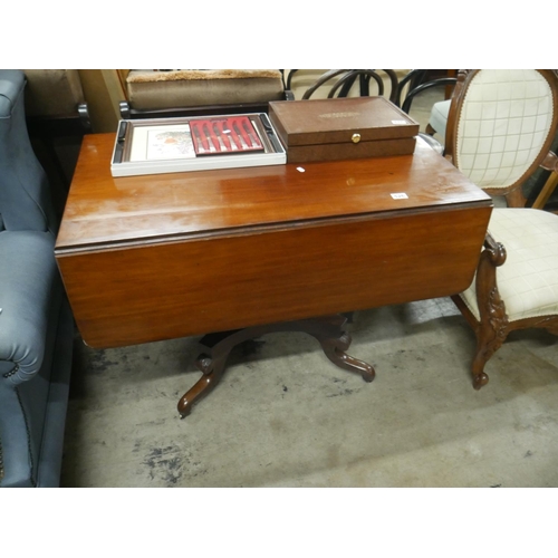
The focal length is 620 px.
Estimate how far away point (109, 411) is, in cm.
188.9
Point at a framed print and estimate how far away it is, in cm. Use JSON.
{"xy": [195, 144], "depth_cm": 166.6}
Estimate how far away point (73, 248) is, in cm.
138.0
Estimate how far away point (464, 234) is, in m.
1.60
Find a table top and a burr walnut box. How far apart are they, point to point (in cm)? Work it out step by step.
Table top: pixel (247, 198), depth ≈ 153.4 cm
Burr walnut box: pixel (343, 128), depth ≈ 164.4 cm
Gap in the image plane ≈ 31.8 cm
Depth gap = 164.4 - 153.4 = 11.0 cm
Straight-line distance = √(gap in the image plane² + depth gap²) = √(31.8² + 11.0²) = 33.6 cm
